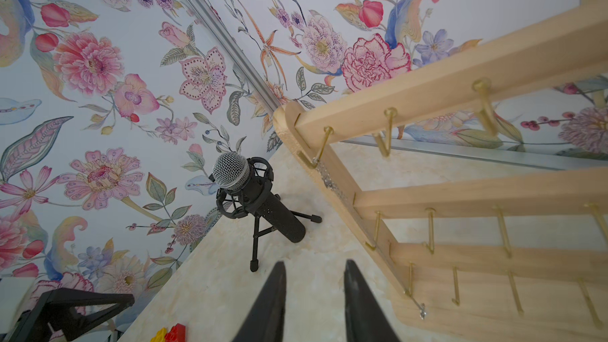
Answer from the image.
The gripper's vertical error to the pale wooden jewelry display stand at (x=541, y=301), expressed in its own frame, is 13.1 cm down.
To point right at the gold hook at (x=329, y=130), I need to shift 0.8 cm to the right and 3.4 cm up.
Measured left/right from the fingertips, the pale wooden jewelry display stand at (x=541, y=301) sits 21.7 cm to the right.
